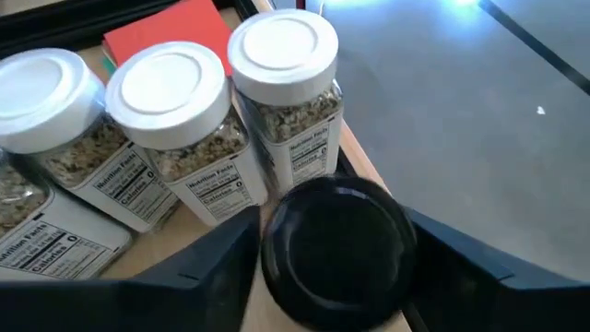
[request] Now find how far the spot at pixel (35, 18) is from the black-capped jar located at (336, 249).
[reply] roughly 18.3 in
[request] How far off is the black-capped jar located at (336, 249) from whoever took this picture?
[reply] roughly 3.1 in
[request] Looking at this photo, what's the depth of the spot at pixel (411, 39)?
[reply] roughly 60.2 in
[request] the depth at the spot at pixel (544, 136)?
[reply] roughly 47.8 in
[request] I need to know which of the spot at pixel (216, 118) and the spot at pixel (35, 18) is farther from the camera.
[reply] the spot at pixel (35, 18)
